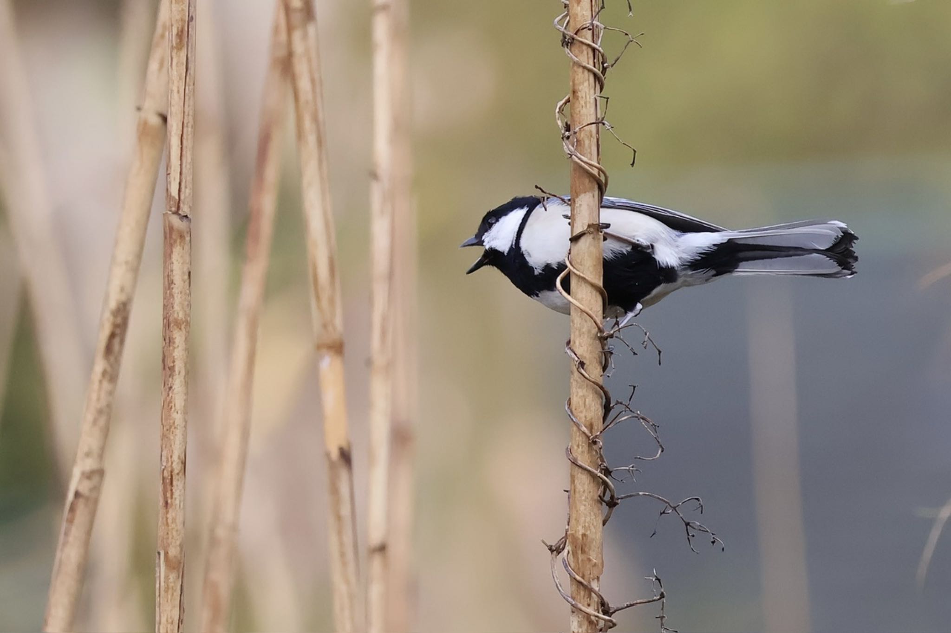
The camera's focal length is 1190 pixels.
Comparing the black and white bird @ (650,250) with the spot at pixel (778,61), the nearer to the camera is the black and white bird @ (650,250).
The spot at pixel (814,322) lies at roughly 51 cm from the camera.
As the crow flies, the black and white bird @ (650,250) to the spot at pixel (814,322) is 13 cm.
The spot at pixel (716,4) is at a depth of 52 cm.
The spot at pixel (778,61) lies at a distance from the spot at pixel (716,4) of about 4 cm.
Along the camera's viewing axis, the spot at pixel (463,329) is 55 cm out.
